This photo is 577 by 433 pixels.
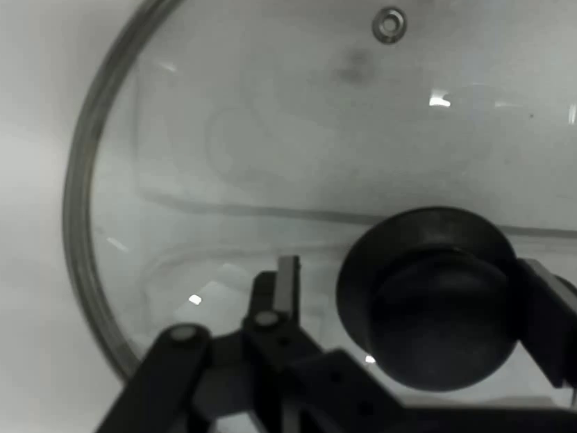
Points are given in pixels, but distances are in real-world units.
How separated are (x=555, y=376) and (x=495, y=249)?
4.5cm

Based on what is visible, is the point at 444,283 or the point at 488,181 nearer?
the point at 444,283

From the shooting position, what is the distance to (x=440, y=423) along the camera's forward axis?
0.087 m

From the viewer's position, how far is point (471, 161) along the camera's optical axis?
0.186 m

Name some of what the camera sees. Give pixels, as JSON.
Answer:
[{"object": "clear lid", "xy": [390, 136]}]

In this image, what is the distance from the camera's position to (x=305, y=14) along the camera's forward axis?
0.169 m

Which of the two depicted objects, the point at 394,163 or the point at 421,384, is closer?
the point at 421,384

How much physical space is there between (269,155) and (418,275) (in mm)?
70

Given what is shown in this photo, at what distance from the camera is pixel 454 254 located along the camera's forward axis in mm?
156

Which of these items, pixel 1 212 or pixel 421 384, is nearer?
pixel 421 384

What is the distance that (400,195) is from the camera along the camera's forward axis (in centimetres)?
19.1

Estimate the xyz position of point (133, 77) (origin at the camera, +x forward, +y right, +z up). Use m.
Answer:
(0.176, -0.052, 0.047)

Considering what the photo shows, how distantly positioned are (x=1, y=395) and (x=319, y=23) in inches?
8.04

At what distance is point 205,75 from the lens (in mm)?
176

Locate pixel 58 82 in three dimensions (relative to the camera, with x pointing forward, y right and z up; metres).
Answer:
(0.178, -0.078, 0.046)

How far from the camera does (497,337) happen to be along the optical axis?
150 mm

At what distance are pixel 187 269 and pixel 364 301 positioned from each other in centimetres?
7.4

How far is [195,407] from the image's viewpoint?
10.8cm
